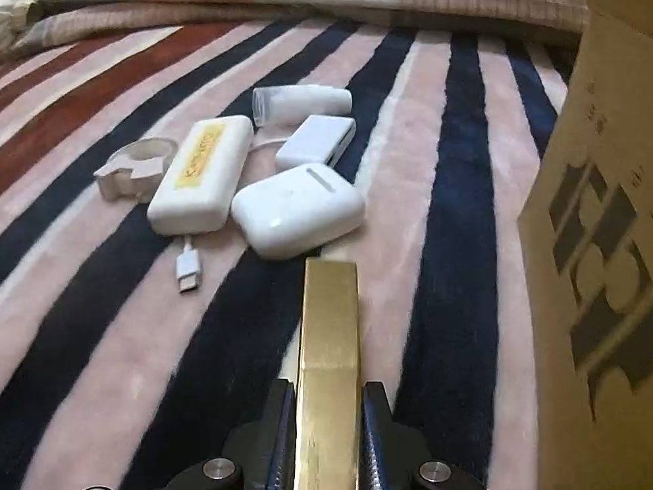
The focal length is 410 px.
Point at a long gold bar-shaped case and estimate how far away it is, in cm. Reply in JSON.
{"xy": [329, 342], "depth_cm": 12.4}
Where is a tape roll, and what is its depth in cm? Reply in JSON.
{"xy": [137, 164], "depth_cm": 17.9}
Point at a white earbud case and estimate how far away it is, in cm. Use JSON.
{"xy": [298, 210], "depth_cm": 15.7}
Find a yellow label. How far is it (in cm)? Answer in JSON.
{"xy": [196, 171], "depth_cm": 17.1}
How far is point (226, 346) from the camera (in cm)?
13.4
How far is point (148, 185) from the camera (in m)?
0.177
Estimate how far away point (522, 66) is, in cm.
34.4
